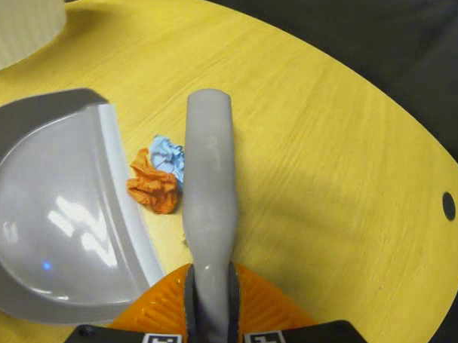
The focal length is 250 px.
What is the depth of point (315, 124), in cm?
26.1
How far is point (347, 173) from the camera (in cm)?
24.4
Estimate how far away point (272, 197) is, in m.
0.221
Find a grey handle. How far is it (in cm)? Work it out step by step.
Location: (211, 209)
Endpoints: (182, 217), (238, 217)
Apparent span = 238 - 182 = 56 px
Actual span ≈ 2.8 cm
Depth = focal length · actual span / apparent span = 250 · 2.8 / 56 = 12.5 cm
